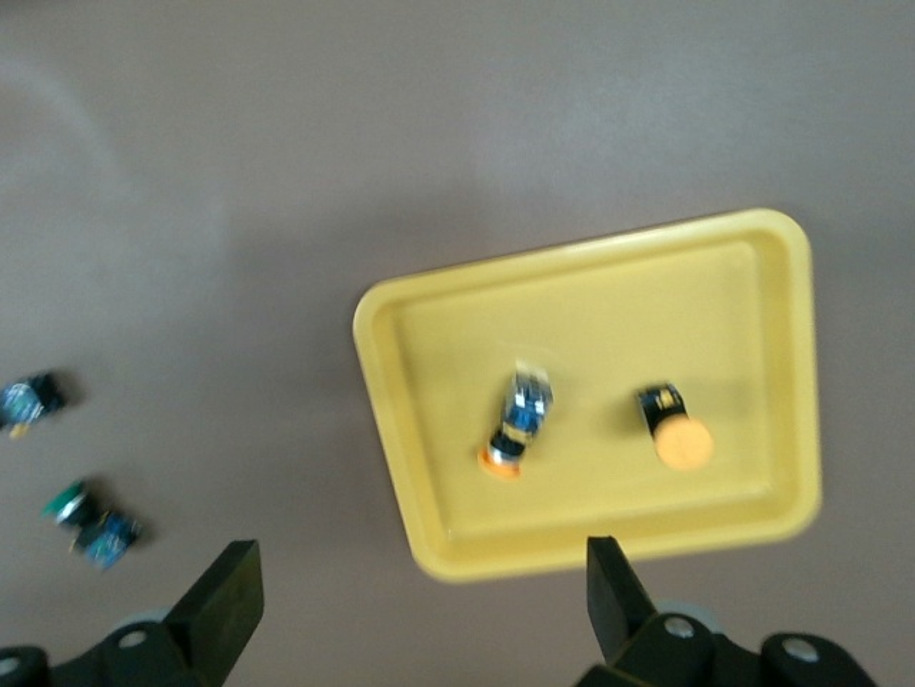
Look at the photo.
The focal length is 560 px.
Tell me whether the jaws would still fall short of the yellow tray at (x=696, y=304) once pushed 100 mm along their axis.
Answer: Yes.
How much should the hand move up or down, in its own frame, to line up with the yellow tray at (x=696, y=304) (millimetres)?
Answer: The gripper should go 61 mm up.
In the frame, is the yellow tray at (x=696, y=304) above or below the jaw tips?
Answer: The yellow tray at (x=696, y=304) appears above the jaw tips in the frame.
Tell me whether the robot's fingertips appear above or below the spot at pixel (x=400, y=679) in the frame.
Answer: In the frame, the robot's fingertips are above the spot at pixel (x=400, y=679).
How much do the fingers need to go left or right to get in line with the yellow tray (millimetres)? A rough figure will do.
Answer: Approximately 194 mm to the right.
